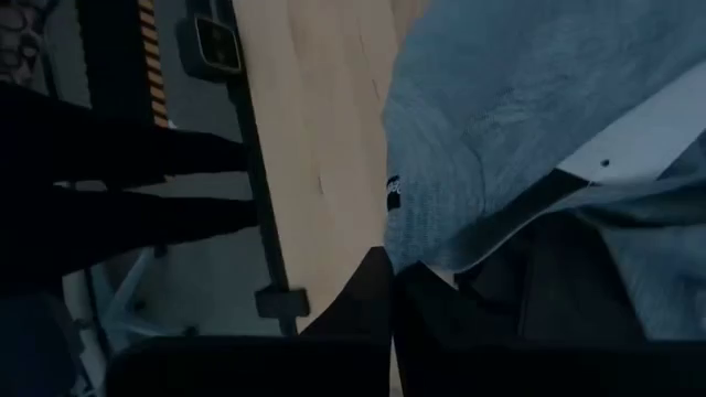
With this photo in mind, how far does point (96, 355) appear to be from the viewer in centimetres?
166.1

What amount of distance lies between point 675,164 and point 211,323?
1629 millimetres

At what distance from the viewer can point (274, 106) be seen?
0.33 metres

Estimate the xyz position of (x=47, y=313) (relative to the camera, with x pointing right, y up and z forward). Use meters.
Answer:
(-1.037, -0.384, 1.198)

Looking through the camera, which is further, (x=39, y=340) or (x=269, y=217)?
(x=39, y=340)

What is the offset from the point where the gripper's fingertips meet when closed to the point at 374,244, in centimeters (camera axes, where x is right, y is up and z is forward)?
(0.8, -1.8, 19.2)

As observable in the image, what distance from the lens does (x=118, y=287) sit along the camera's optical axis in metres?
1.62

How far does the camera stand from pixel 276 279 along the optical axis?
346 mm

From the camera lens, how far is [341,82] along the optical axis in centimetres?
30.0

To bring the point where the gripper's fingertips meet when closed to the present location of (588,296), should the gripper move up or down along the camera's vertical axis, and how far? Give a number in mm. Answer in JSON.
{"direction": "down", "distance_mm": 29}

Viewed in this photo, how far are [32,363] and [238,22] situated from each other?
4.467 ft

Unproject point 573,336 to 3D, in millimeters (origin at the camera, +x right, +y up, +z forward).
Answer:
(112, -69, 178)

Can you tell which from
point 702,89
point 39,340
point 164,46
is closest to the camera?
point 702,89

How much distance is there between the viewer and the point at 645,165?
117 millimetres

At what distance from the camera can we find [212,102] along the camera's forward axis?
1.40m

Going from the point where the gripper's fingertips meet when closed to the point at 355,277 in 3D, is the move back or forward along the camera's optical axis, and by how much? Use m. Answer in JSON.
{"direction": "back", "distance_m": 0.027}

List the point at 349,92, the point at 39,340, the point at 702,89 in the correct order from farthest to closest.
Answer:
the point at 39,340 → the point at 349,92 → the point at 702,89

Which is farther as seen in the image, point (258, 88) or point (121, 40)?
point (121, 40)

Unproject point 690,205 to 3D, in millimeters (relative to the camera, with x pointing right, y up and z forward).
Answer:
(134, -2, 140)

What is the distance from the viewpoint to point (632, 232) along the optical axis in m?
0.15

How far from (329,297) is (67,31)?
2.19 metres

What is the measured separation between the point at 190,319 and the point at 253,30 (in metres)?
1.51

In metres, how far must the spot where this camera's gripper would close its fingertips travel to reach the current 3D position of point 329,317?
0.05

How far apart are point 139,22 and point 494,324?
1.93 metres

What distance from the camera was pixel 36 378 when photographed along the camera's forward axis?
1096 millimetres

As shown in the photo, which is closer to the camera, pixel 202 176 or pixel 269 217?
pixel 269 217

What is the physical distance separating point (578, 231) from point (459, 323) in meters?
0.15
